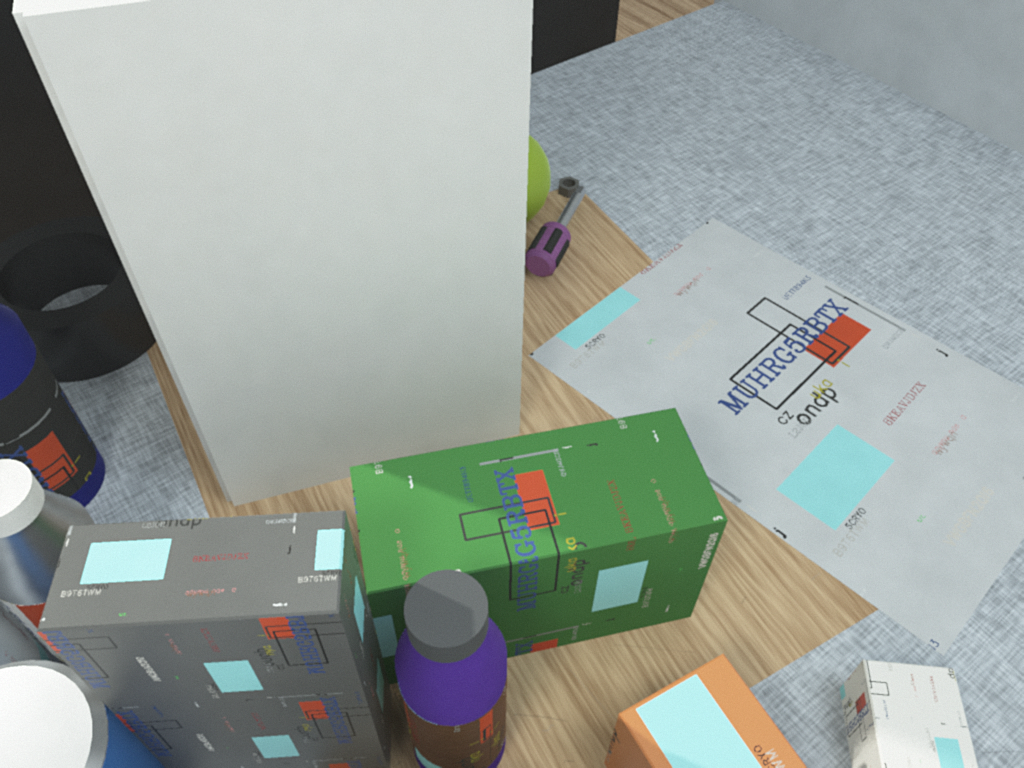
### Which of the nut @ (567, 186) and the box @ (545, 530) is the camera farther from? Return JSON.
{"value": "nut"}

### Where along the depth axis is point (65, 229), counting from the camera? Answer in centimetres. Return JSON.
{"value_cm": 57.8}

### What's the camera depth reading for the screwdriver @ (553, 240)? Answer in centimetres. Return JSON.
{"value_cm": 61.2}

### Quick one: depth of point (115, 66)? Answer in centimetres. Return JSON.
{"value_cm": 29.4}

